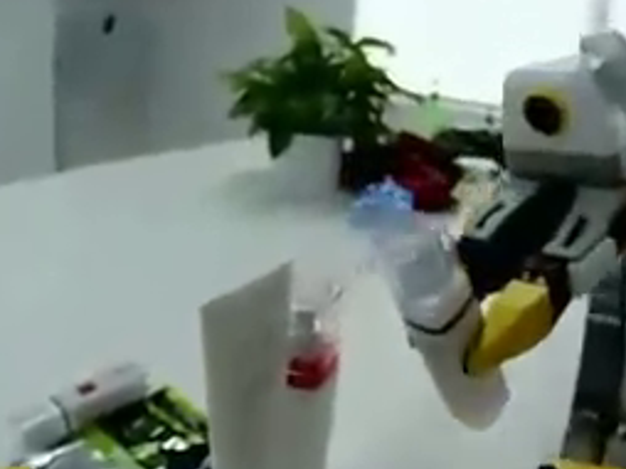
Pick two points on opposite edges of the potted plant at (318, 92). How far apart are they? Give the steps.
Physical span: about 26.7 cm
Opposite edges: (279, 55), (375, 144)
Span in pixels = sqrt((375 - 279)^2 + (144 - 55)^2) = 131 px
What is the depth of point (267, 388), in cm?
23.3
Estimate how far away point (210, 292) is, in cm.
63.1
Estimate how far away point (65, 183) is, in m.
1.085
